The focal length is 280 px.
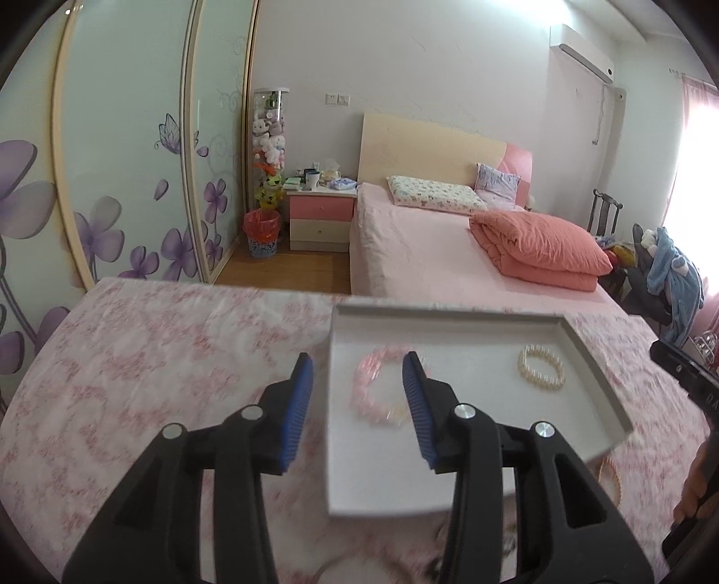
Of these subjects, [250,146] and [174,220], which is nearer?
[174,220]

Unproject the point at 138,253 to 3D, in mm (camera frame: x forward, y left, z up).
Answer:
(833, 874, 160)

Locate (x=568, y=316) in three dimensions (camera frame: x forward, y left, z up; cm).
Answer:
(38.0, -36.8, -4.0)

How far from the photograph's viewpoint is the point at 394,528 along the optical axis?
0.467 ft

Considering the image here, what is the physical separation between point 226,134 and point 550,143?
2.665m

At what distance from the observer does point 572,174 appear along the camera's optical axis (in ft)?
6.415

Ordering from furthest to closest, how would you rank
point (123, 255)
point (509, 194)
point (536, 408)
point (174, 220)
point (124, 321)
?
1. point (509, 194)
2. point (174, 220)
3. point (123, 255)
4. point (124, 321)
5. point (536, 408)

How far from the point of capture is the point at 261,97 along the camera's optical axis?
4.876 feet

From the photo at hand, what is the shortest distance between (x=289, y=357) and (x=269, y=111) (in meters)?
1.880

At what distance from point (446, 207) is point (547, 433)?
1773mm

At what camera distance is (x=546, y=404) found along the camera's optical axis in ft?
0.764

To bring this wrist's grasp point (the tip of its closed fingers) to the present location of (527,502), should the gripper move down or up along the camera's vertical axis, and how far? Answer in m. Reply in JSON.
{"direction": "down", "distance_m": 0.022}

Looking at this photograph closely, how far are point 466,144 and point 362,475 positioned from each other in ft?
7.374

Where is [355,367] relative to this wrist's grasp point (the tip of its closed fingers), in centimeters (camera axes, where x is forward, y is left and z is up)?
(13.2, 0.3, -3.7)

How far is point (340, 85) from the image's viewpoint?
5.220 feet

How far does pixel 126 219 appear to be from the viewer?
723 mm

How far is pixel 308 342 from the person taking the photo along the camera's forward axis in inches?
11.36

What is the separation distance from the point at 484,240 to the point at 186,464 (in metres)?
1.478

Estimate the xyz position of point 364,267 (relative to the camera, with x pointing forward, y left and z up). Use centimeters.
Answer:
(117.5, -2.7, 10.8)

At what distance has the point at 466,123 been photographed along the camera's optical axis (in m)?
1.763

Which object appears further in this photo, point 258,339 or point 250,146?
point 250,146

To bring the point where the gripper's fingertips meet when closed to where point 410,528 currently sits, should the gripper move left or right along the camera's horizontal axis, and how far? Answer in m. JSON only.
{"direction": "right", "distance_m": 0.037}

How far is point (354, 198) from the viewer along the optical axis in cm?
176.6

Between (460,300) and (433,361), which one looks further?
(460,300)

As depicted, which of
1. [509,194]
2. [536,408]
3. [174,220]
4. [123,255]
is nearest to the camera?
[536,408]

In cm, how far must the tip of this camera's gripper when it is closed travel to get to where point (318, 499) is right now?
12.0

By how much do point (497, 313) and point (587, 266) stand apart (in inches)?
46.24
